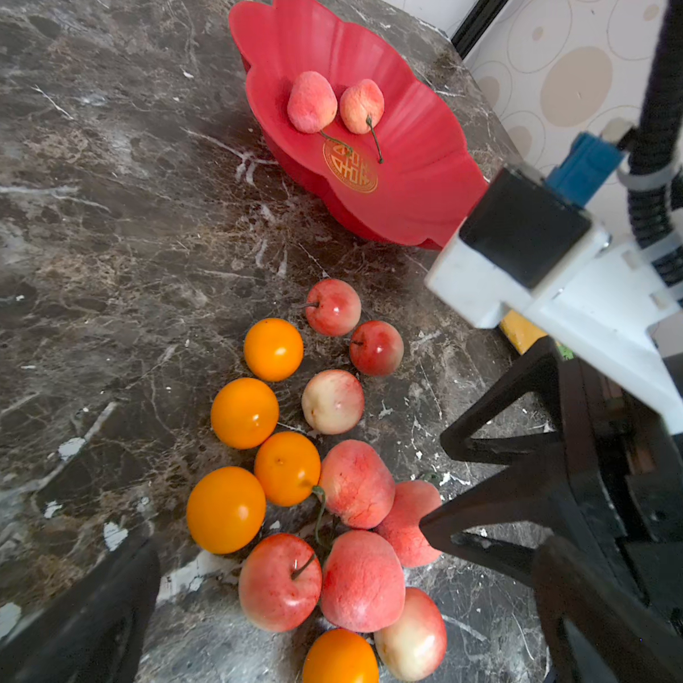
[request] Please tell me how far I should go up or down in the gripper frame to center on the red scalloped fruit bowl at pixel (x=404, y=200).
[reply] up by 3.3 centimeters
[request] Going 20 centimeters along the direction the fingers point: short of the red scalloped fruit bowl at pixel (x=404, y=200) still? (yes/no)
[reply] yes
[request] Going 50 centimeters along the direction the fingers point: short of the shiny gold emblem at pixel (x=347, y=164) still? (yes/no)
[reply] no
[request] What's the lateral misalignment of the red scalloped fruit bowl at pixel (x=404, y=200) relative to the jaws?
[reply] right by 5.9 centimeters
